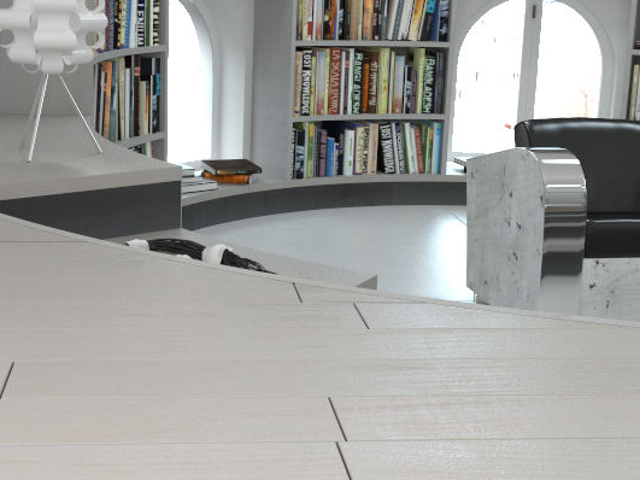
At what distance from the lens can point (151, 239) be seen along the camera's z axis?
2799 millimetres

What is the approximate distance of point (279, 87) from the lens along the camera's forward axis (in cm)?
556

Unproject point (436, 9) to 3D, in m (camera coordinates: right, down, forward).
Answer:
(0.64, -1.26, 5.85)

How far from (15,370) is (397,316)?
23.5 inches

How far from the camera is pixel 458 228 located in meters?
5.46

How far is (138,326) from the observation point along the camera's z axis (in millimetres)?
1563

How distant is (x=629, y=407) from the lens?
1351mm

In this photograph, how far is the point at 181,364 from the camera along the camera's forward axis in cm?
142

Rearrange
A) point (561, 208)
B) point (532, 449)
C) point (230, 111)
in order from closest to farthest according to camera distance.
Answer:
1. point (532, 449)
2. point (561, 208)
3. point (230, 111)

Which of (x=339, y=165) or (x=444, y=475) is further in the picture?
(x=339, y=165)

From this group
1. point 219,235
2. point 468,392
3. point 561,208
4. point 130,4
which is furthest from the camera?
point 219,235

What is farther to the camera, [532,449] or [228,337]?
[228,337]

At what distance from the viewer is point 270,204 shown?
5.56m

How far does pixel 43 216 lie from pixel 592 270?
6.27ft

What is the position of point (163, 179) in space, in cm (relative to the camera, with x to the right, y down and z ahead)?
(-42, -16, 287)

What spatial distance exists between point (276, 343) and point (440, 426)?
33 centimetres

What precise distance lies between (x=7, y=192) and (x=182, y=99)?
80.6 ft

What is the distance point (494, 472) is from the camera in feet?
3.78

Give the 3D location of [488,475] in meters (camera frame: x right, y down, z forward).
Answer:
(0.18, 0.25, 1.14)

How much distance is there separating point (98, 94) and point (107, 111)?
0.13m

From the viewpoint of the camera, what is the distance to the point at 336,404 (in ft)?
4.30

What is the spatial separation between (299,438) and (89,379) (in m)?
0.31
